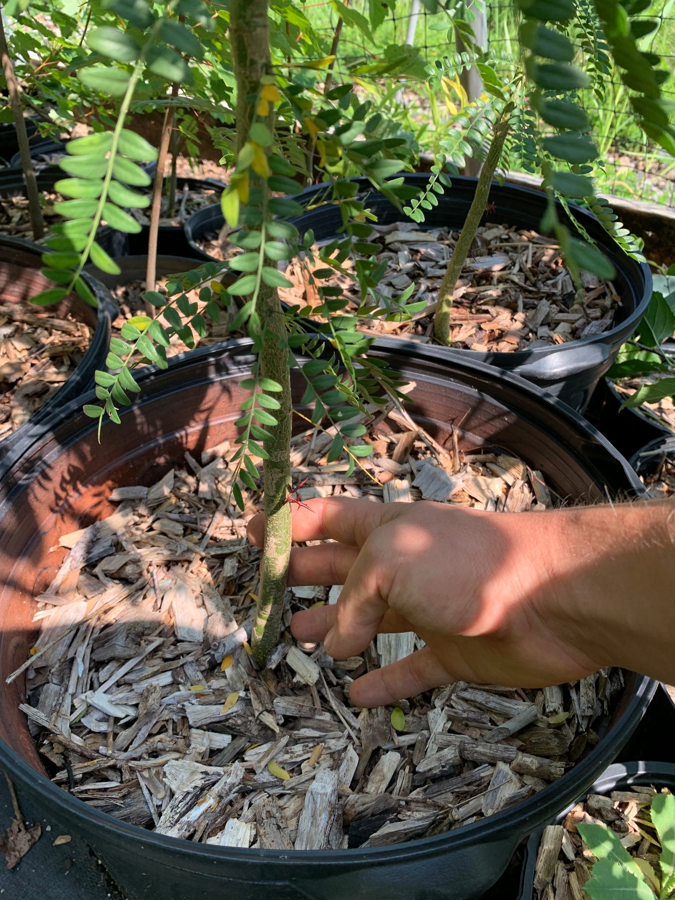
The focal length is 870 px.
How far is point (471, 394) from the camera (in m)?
0.754
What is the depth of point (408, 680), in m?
0.630
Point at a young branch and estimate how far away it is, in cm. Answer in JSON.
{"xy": [470, 227], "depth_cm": 78.8}
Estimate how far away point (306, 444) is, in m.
0.819
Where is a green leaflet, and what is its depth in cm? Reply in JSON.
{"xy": [113, 43], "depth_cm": 37.7}
